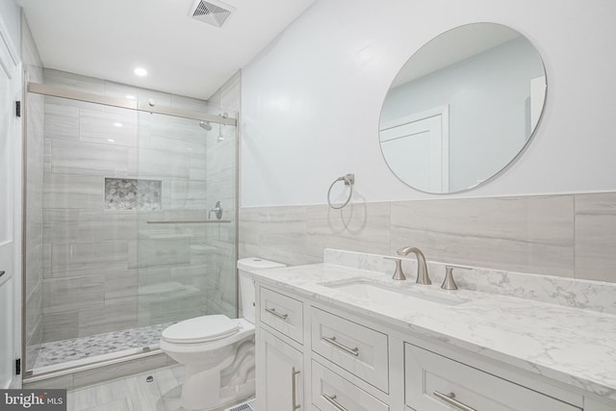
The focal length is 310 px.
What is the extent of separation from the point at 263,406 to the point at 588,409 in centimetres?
127

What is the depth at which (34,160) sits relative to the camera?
2.35 meters

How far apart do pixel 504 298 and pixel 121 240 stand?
3.09 m

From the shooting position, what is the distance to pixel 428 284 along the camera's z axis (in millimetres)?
1241

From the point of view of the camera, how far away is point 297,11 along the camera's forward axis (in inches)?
83.4

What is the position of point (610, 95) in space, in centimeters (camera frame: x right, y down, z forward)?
(84, -31, 87)

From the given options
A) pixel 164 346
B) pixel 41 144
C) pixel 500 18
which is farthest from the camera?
pixel 41 144

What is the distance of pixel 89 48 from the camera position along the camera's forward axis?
8.39 ft

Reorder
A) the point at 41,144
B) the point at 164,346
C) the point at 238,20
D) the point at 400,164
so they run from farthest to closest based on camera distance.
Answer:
the point at 41,144 → the point at 238,20 → the point at 164,346 → the point at 400,164

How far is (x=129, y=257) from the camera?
2984 millimetres

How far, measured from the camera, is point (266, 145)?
8.20ft

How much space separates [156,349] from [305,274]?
171cm

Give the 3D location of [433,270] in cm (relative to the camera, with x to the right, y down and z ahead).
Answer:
(51, 27, 127)

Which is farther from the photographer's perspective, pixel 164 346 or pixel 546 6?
pixel 164 346

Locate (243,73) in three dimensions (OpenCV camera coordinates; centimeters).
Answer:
(-59, -121, 288)

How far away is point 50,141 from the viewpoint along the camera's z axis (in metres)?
2.73

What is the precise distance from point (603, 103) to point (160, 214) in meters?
2.73

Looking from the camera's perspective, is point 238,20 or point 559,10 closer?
point 559,10

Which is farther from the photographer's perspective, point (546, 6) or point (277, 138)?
point (277, 138)

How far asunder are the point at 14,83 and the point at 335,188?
2099mm

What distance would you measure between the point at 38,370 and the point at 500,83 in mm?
3072

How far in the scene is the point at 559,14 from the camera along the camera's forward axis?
975mm

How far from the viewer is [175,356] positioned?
1.81m
